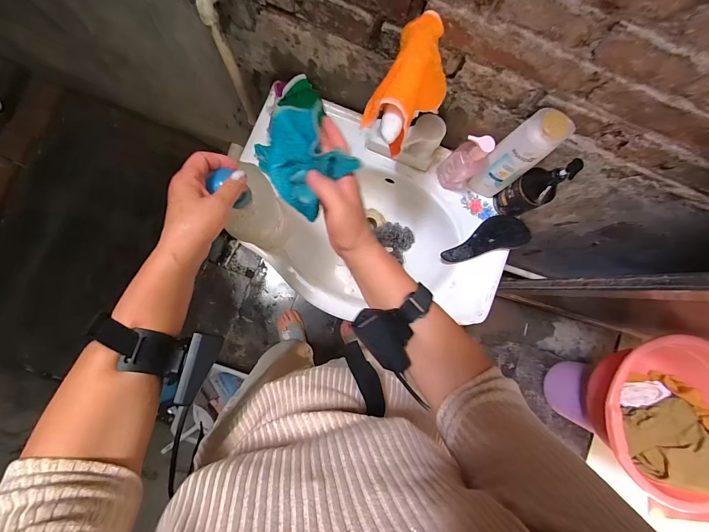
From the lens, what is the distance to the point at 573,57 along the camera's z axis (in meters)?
0.404

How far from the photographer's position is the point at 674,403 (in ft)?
3.411

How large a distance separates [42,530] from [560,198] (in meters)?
0.899

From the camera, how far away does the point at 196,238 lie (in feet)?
1.007

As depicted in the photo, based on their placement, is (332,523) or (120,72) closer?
(332,523)

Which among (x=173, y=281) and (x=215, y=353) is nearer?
(x=173, y=281)

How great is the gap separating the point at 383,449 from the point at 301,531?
0.081 metres

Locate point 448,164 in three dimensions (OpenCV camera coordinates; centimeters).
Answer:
(18.5, -19.9, 62.1)

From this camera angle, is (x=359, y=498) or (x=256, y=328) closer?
(x=359, y=498)

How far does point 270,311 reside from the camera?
1298mm

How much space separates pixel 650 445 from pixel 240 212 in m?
1.424

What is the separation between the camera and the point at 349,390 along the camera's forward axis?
1.358 feet

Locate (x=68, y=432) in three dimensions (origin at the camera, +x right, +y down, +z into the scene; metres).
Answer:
(-0.210, 0.123, 0.232)

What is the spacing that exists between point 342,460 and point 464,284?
1.611 ft

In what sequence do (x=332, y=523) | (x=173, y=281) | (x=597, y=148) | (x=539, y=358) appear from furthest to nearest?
(x=539, y=358)
(x=597, y=148)
(x=173, y=281)
(x=332, y=523)

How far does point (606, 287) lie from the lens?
677mm

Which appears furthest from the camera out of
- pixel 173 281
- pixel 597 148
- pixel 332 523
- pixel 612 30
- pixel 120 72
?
pixel 120 72

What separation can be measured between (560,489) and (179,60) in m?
1.052

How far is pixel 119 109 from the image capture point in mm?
1444

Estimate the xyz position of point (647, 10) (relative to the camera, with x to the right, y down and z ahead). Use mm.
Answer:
(306, -266, 330)

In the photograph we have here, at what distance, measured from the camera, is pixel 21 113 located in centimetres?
135.2

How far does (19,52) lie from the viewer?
4.189 ft

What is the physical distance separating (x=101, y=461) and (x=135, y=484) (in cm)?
3.3
